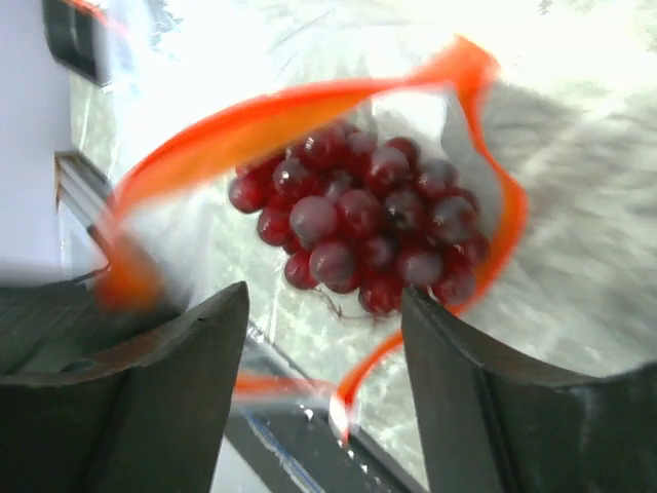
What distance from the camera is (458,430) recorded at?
0.081 m

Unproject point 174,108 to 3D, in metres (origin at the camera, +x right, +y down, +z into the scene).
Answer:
(-0.146, -0.122, 0.359)

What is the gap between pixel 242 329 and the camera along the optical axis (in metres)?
0.145

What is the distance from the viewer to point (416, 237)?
0.599 feet

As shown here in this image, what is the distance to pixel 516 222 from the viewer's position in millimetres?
193

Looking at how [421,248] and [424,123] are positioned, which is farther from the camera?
[424,123]

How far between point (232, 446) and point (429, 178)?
0.355 metres

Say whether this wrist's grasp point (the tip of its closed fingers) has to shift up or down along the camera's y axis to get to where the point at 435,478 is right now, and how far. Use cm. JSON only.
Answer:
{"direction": "down", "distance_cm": 4.0}

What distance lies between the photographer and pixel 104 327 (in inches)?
3.98

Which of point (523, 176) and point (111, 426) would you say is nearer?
point (111, 426)

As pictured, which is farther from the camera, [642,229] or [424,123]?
[424,123]

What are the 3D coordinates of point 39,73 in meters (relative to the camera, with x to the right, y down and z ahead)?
(-0.368, -0.211, 0.493)

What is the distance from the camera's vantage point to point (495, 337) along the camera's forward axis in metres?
0.211

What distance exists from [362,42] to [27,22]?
1.512 ft

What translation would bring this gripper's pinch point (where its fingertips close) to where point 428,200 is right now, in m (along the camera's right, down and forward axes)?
(0.048, -0.039, 0.037)

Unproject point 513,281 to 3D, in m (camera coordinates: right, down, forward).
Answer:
(0.088, 0.019, 0.199)

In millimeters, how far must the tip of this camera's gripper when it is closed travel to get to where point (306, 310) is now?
155

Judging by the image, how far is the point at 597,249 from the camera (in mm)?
173

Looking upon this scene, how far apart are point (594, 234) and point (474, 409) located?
5.46 inches

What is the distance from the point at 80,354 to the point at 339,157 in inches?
5.37

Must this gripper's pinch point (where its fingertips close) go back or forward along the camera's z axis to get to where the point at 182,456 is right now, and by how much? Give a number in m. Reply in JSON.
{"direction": "back", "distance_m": 0.058}

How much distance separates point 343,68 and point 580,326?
186mm

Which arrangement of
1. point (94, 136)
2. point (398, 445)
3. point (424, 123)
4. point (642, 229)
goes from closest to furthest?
point (642, 229)
point (424, 123)
point (398, 445)
point (94, 136)

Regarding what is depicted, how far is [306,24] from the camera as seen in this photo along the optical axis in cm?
24.9

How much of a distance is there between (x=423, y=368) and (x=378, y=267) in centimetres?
7.3

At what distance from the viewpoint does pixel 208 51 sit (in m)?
0.313

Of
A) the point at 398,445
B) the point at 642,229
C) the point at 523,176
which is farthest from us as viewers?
the point at 398,445
